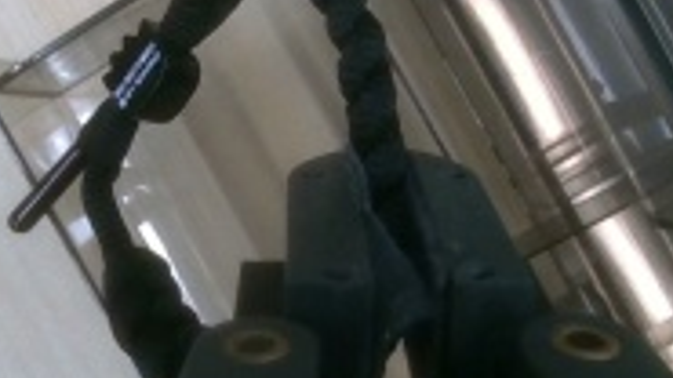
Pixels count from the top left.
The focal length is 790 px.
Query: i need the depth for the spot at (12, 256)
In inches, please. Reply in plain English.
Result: The spot at (12, 256) is at a depth of 7.6 in.
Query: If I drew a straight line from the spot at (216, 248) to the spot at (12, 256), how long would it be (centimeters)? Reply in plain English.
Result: The vector from the spot at (216, 248) to the spot at (12, 256) has a length of 5.1 cm.
